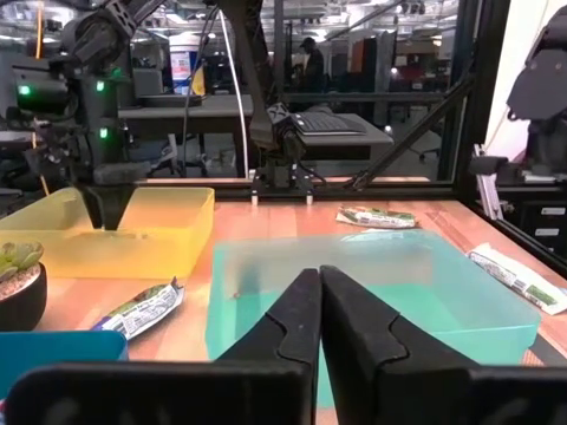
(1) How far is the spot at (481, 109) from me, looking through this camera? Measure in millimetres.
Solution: 719 millimetres.
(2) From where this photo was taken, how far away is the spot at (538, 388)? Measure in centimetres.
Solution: 3 centimetres.
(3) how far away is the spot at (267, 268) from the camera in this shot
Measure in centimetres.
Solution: 44 centimetres.
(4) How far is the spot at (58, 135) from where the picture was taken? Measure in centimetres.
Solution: 46 centimetres.
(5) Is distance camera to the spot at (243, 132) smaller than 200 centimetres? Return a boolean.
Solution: True
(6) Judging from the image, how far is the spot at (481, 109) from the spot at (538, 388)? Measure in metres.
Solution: 0.79 metres.
